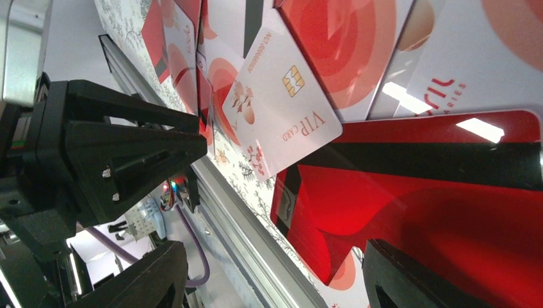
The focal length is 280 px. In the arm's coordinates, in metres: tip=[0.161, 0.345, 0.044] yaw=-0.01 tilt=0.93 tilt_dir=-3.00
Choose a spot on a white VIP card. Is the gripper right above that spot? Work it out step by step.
White VIP card: pixel (280, 113)
Where the gripper would land: (347, 210)
Offset right in the picture ≈ -0.041 m
Offset up in the picture ≈ 0.030 m
Picture right, in the arm's axes = (cos(yaw), sin(yaw)) = (cos(-0.01), sin(-0.01)) = (1.000, -0.010)
Picture up, in the arm's axes = (-sin(yaw), cos(yaw)) = (0.010, 1.000)
Move = offset right * picture right + offset up * picture up = -0.041 * (1.000, -0.010) + 0.030 * (0.010, 1.000) = (-0.041, 0.030) m
New position = tip + move = (0.161, 0.345) + (-0.041, 0.030) = (0.120, 0.375) m
Distance to move = sqrt((-0.041)^2 + 0.030^2) = 0.051 m
Lined up (within 0.02 m)? 0.051 >= 0.02, so no
